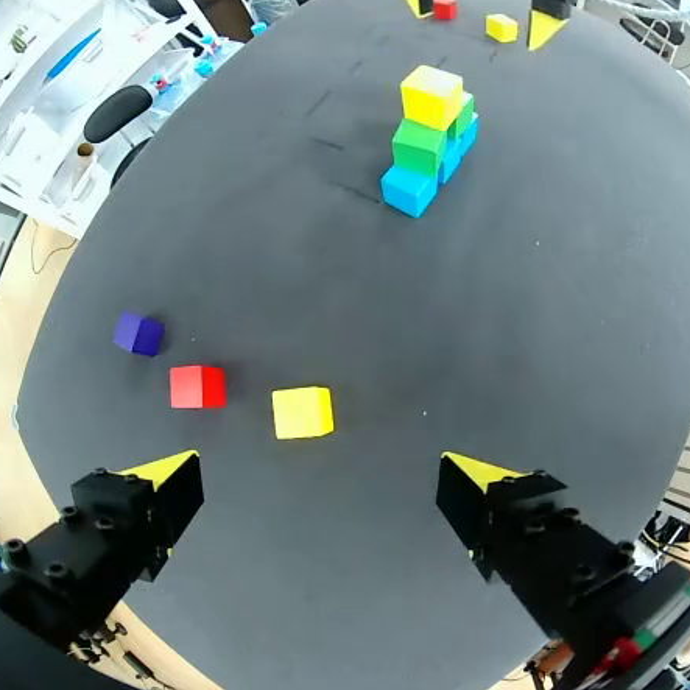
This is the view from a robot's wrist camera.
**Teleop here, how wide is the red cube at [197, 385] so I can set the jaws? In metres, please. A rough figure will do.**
About 0.03 m.

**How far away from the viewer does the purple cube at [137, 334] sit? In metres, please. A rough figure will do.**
Depth: 0.24 m.

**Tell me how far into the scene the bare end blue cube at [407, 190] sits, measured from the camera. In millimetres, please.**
Looks like 203 mm.

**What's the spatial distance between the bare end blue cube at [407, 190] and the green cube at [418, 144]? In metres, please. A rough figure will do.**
0.04 m or so.

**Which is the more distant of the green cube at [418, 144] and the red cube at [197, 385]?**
Probably the red cube.

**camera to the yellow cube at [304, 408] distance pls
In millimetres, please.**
About 193 mm from the camera.

